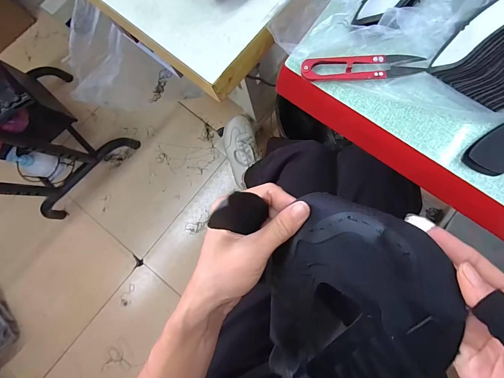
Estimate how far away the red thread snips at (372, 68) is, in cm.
28.3
